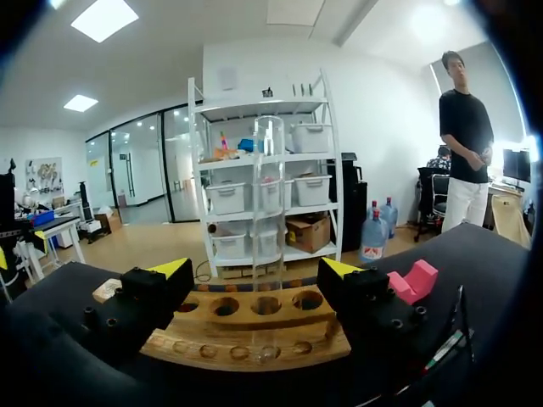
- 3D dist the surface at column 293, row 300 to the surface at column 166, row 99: 378 centimetres
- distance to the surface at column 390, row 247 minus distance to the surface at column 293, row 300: 140 centimetres
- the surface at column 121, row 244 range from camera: 220 centimetres
